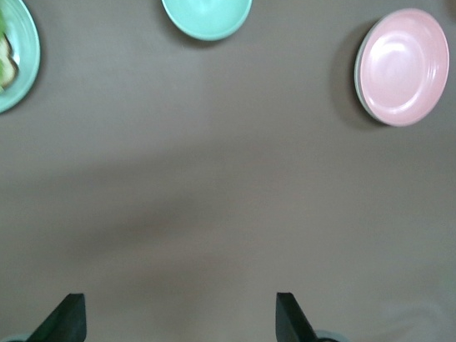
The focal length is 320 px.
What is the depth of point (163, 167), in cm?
54.7
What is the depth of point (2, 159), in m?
0.488
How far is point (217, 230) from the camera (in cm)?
59.7
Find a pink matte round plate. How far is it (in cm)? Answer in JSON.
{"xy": [403, 66], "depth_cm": 60.2}
